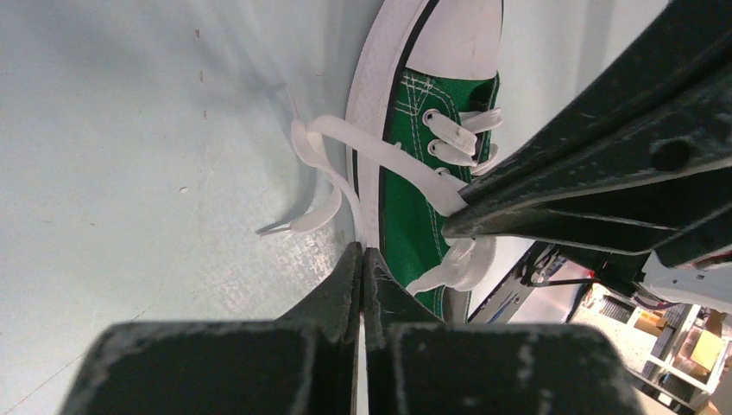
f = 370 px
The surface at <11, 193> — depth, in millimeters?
119 mm.
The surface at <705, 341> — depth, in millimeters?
3301 mm.
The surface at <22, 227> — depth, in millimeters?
124 mm.
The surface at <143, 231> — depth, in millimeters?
152 mm.
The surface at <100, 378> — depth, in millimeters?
31 mm.
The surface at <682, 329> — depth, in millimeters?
3407 mm.
